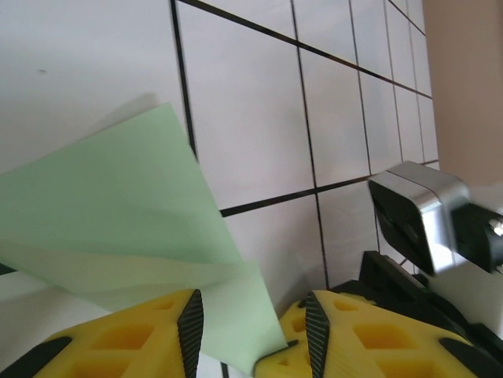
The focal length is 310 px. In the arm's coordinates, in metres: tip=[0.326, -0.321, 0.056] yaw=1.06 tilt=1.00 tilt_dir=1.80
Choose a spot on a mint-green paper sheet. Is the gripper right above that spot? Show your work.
Mint-green paper sheet: at (112, 218)
Spot straight below the gripper: (167, 286)
Gap right in the picture: about -0.024 m
Gap up in the picture: about 0.026 m
Picture right, in the arm's axes = (cos(yaw), sin(yaw)) = (cos(1.06), sin(1.06)) = (0.489, 0.872)
Picture up, in the arm's axes = (-sin(yaw), cos(yaw)) = (-0.872, 0.489)
Move = gap right * picture right + gap up * picture up = -0.024 * (0.489, 0.872) + 0.026 * (-0.872, 0.489) = (-0.034, -0.008) m
Target = tip + move = (0.326, -0.321) + (-0.034, -0.008) = (0.292, -0.329) m
Length of the move = sqrt((-0.034)^2 + (-0.008)^2) = 0.035 m
Lined up (within 0.02 m)? 0.035 >= 0.02, so no
